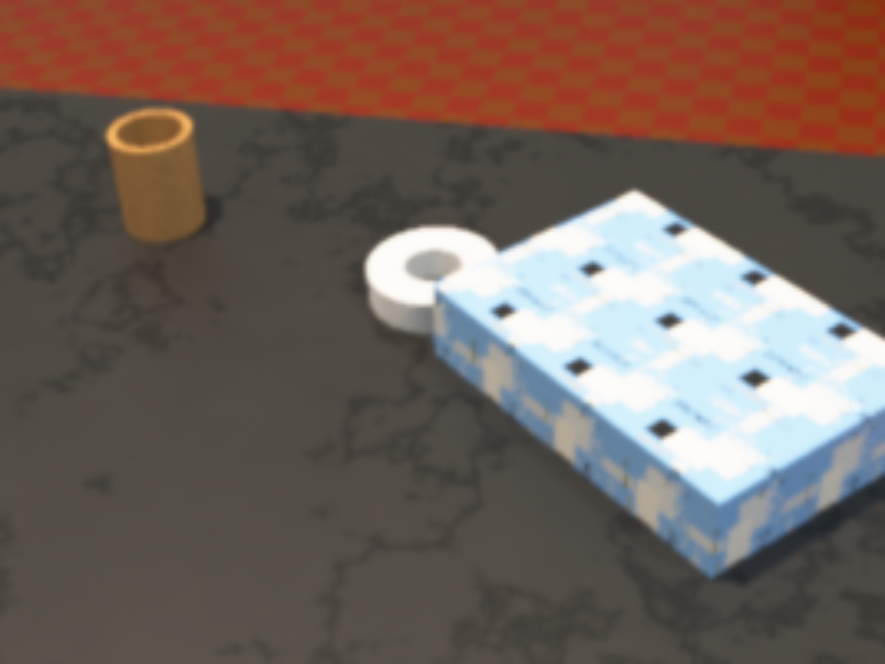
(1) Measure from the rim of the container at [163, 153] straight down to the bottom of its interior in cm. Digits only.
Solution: 6
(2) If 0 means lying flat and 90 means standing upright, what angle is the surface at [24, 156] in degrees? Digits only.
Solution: 0
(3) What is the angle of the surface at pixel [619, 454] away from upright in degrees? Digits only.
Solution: 1
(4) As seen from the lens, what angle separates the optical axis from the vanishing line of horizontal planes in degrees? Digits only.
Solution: 37
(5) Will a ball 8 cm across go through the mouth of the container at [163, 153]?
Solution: No.
